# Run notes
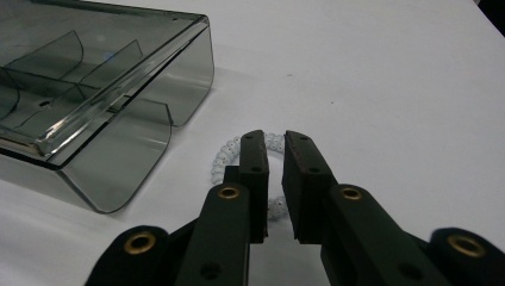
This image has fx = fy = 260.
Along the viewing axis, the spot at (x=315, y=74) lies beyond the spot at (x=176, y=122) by 49 millimetres.
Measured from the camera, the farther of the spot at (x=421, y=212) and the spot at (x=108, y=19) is the spot at (x=108, y=19).
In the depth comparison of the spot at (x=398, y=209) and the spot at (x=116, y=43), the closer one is the spot at (x=398, y=209).
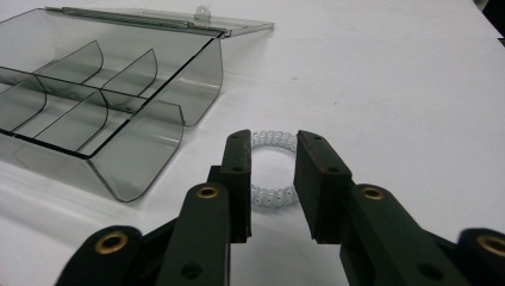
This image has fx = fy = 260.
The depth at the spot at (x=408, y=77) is 210 millimetres.
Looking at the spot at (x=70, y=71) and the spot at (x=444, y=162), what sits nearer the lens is the spot at (x=444, y=162).
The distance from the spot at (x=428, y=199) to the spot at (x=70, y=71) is 264 millimetres.
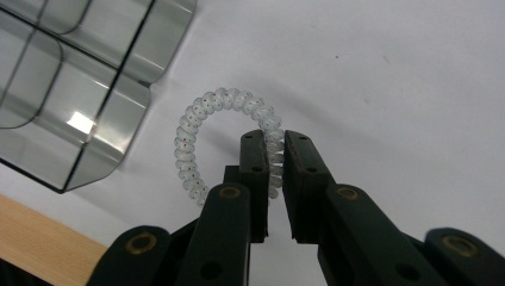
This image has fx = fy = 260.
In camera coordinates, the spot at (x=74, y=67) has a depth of 156 millimetres.
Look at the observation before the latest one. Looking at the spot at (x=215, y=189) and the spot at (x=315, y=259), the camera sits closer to the spot at (x=215, y=189).
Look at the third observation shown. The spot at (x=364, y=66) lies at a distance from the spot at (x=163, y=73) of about 119 millimetres.
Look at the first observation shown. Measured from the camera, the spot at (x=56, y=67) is 198 millimetres away.
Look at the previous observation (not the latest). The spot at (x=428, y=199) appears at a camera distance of 132 millimetres.
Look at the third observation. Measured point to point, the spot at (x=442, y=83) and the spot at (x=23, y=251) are 299 millimetres apart.
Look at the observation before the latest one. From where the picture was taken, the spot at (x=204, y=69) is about 168 millimetres away.
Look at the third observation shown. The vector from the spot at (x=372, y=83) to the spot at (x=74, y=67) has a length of 179 millimetres.
